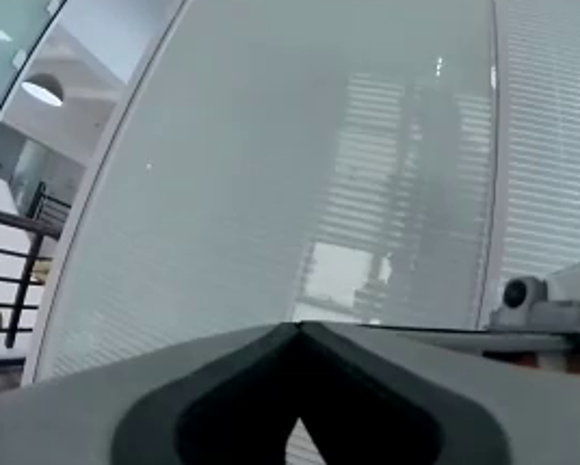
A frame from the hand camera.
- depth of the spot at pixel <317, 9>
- Roughly 884 mm.
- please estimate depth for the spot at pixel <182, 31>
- Roughly 993 mm.
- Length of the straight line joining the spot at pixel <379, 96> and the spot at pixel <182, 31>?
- Roughly 748 mm.
